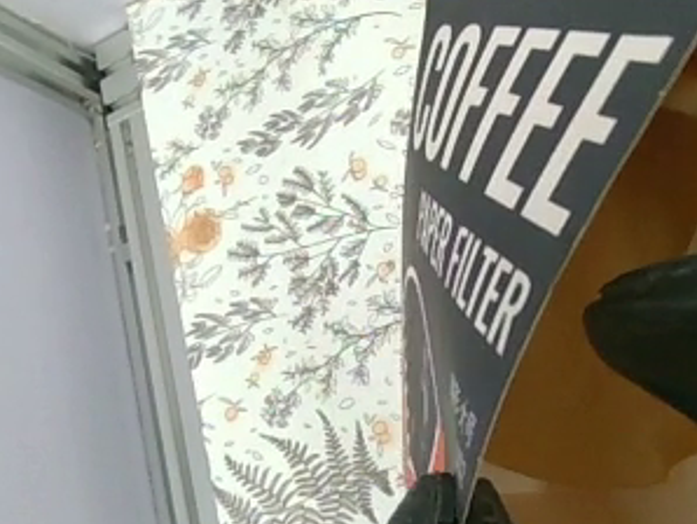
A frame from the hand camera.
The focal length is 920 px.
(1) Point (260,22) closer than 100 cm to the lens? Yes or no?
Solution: Yes
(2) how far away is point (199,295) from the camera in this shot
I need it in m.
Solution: Approx. 0.614 m
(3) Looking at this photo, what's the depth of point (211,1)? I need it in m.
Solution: Approx. 0.663 m
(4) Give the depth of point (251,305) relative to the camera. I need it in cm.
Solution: Approx. 59.1 cm
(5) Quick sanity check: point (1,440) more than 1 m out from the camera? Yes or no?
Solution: No
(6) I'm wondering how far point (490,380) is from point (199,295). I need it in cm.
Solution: Approx. 50.8 cm
